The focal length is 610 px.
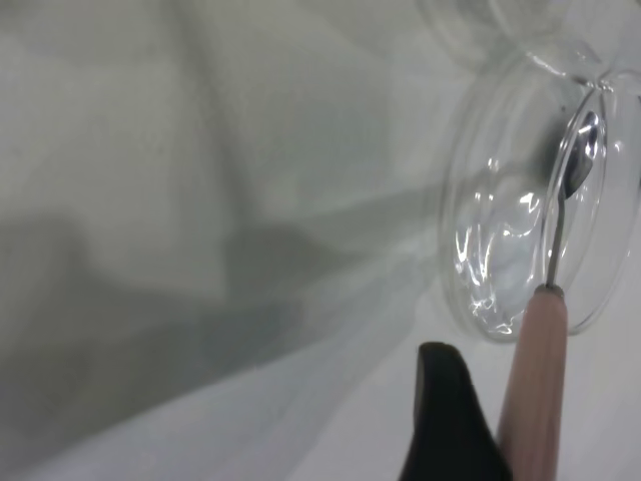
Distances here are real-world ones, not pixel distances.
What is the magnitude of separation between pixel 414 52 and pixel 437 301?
6.9 centimetres

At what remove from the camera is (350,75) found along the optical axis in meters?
0.126

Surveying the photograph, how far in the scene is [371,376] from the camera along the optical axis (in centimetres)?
15.9

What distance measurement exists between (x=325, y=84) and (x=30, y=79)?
0.056 m

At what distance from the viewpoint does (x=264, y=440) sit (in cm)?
13.5

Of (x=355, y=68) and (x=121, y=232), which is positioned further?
(x=355, y=68)

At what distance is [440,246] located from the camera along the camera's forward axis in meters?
0.166

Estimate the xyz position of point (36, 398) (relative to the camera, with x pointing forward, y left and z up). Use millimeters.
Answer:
(94, 44, -23)

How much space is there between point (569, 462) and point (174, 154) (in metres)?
0.279

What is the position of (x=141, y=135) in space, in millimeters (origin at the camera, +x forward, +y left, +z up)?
(96, 29, 17)

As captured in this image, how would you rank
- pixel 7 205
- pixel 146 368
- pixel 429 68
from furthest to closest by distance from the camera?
1. pixel 429 68
2. pixel 146 368
3. pixel 7 205

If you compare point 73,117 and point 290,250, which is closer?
point 73,117

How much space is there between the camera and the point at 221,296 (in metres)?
0.116

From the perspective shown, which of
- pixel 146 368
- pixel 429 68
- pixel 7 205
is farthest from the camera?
pixel 429 68

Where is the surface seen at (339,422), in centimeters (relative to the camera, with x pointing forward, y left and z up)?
(15.4, -0.3, -4.4)

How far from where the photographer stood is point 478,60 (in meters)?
0.157

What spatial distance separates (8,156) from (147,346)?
39mm

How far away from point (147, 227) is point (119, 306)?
0.014 m

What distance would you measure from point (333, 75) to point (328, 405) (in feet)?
0.252

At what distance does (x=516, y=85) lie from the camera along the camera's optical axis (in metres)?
0.173

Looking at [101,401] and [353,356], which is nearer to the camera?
[101,401]

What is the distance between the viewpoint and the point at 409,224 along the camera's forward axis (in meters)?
0.154

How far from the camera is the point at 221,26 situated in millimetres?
102
